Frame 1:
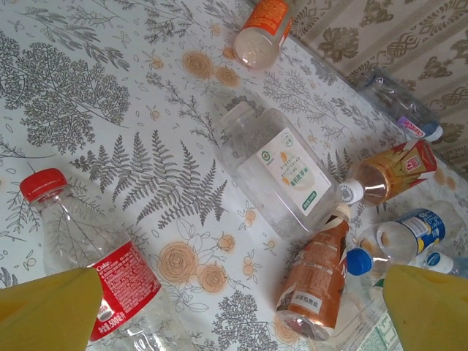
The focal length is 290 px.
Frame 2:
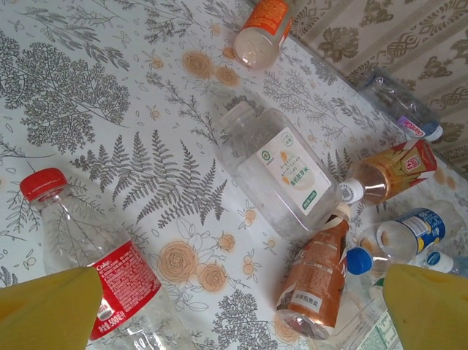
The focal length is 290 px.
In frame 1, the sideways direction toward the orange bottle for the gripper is right.
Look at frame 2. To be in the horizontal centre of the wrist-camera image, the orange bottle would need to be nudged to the left.
